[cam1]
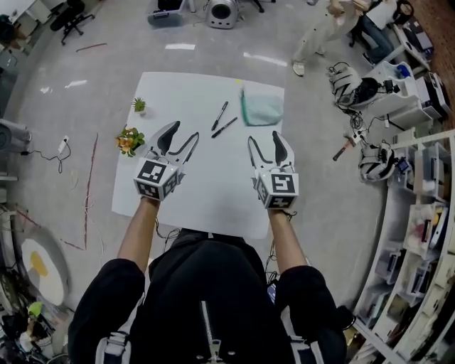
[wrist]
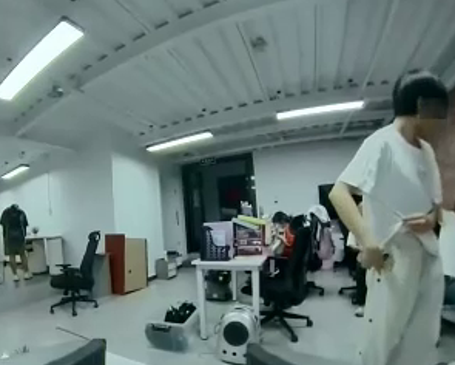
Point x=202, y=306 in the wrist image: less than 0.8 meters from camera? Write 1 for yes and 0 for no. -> 0
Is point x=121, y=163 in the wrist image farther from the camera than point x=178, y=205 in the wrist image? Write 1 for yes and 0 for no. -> 0
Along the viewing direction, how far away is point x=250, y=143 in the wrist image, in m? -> Approx. 4.86 meters.
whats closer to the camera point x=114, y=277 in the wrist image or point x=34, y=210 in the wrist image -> Point x=114, y=277 in the wrist image.
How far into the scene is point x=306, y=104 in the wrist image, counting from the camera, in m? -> Approx. 3.57 meters.
